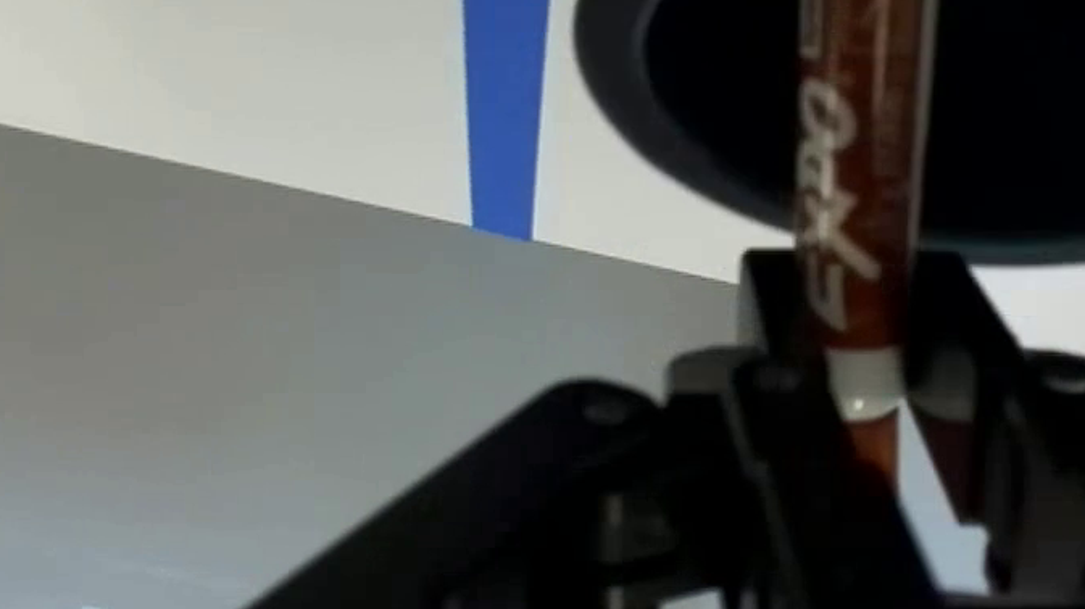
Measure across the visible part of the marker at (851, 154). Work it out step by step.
Real span: about 1.6 cm
Opposite edges: (796, 152), (922, 158)
Span in pixels = sqrt((922 - 796)^2 + (158 - 152)^2) = 126 px
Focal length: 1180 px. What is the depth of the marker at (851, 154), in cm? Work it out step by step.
Depth = focal length * real span / span in pixels = 1180 * 1.6 / 126 = 15.0 cm
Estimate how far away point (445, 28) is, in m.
0.33
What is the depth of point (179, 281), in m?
1.04
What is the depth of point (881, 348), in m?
0.16
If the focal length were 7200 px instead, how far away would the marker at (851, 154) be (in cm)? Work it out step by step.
Depth = focal length * real span / span in pixels = 7200 * 1.6 / 126 = 91.4 cm
